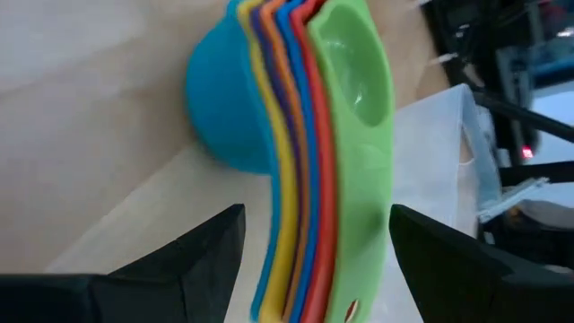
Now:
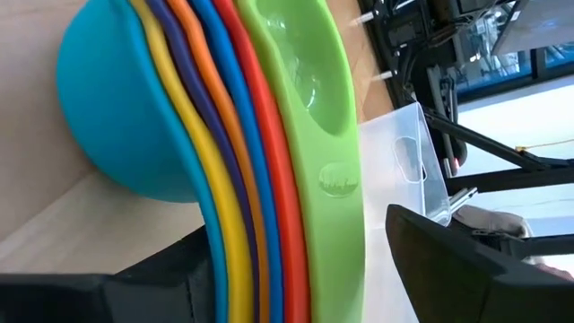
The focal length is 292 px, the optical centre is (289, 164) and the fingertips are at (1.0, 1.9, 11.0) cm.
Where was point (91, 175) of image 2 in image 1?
[194, 143]
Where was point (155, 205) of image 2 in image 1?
[237, 175]
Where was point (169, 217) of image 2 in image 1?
[248, 185]
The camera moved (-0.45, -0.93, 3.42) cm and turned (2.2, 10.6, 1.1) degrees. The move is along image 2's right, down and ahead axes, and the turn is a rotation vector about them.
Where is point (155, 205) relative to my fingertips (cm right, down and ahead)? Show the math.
Same point in image 1: (237, 175)
Lens distortion: small
Corrected for the turn = (237, 175) rotated by (-2.2, -10.6, -1.1) degrees = (179, 189)
Disparity in x = 179 − 155 = 24 px
Pixels from centre = 179 − 289 = -110 px
Depth = (focal length × move right − pixels from centre × move ahead) / disparity = (292 × (-0.45) − (-110) × 3.42) / 24 = (-131.4 − (-376.2)) / 24 = 244.8 / 24 = 10.2 cm
Right of the camera = (x − centre x) × depth / focal length = (155 − 289) × 10.2 / 292 = -4.7 cm
Down from the camera = (y − centre y) × depth / focal length = (205 − 164) × 10.2 / 292 = 1.4 cm
From the fingertips = (right, down, depth) − fingertips = (-4.7, 1.4, 10.2) − (1.0, 1.9, 11.0) = (-5.7, -0.5, -0.8) cm
Between the fingers? no
